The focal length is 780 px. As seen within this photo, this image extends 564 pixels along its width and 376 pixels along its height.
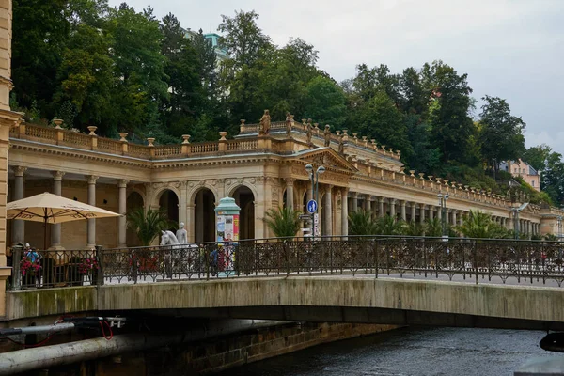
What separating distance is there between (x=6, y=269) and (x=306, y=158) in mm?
32995

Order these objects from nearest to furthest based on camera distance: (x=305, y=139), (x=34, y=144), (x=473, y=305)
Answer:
(x=473, y=305)
(x=34, y=144)
(x=305, y=139)

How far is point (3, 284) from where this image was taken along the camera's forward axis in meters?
20.4

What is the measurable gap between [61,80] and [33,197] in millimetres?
38597

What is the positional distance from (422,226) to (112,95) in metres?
27.0

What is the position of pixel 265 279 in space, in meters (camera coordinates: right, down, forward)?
(-0.43, 2.40, 20.48)

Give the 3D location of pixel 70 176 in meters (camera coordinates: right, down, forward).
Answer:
(-12.49, -0.70, 46.38)

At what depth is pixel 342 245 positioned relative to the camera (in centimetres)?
2116

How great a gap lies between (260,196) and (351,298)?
30866mm

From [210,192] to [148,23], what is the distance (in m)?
25.0

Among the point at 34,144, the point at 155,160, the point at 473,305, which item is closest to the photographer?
the point at 473,305

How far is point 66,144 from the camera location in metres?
44.1

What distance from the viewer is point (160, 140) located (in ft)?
234

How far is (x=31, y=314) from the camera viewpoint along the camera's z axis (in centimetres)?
2055

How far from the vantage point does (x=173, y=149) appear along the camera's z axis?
52.4 m

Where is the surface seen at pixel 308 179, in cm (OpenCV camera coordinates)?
(184, -61, 5384)

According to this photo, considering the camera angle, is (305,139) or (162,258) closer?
(162,258)

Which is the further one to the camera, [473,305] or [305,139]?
[305,139]

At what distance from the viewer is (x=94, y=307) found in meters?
22.4

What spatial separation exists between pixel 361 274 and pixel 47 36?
144ft

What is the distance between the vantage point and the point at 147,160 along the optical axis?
51625 millimetres

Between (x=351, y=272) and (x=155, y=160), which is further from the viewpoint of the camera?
(x=155, y=160)

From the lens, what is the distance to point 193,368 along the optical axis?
25578 millimetres
